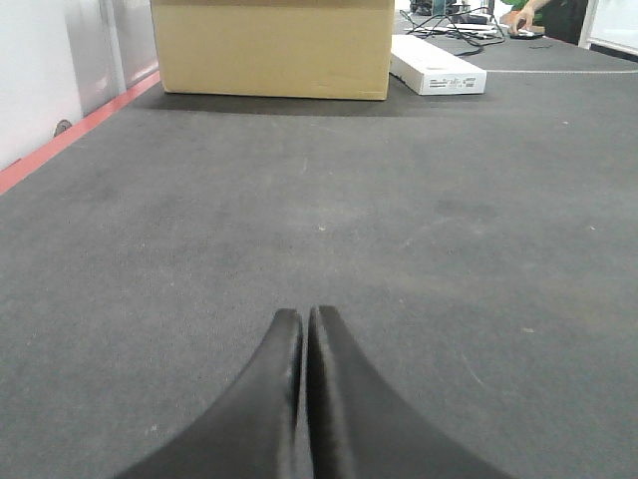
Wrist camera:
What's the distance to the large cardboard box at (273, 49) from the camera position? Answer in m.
0.957 m
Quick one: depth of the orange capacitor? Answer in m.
can't see any orange capacitor
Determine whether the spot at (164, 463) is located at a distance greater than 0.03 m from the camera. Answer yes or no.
yes
